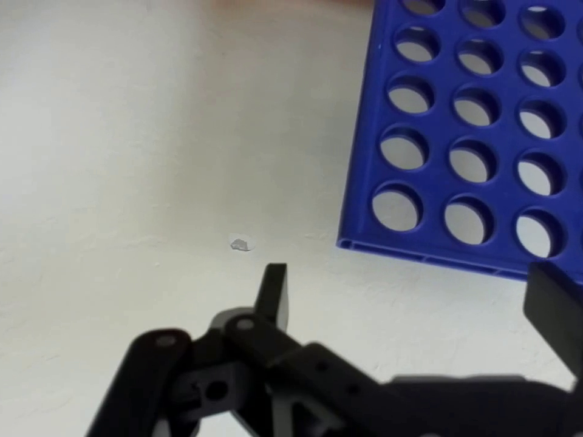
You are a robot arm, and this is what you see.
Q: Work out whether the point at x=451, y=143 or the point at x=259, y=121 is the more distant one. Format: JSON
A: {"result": "point at x=259, y=121"}
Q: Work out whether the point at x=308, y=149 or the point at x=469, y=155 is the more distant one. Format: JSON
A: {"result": "point at x=308, y=149"}
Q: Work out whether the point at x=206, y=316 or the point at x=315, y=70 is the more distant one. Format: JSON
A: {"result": "point at x=315, y=70"}
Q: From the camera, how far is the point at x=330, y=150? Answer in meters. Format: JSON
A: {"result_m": 0.358}
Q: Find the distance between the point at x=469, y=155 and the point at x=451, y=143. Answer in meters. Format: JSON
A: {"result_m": 0.017}
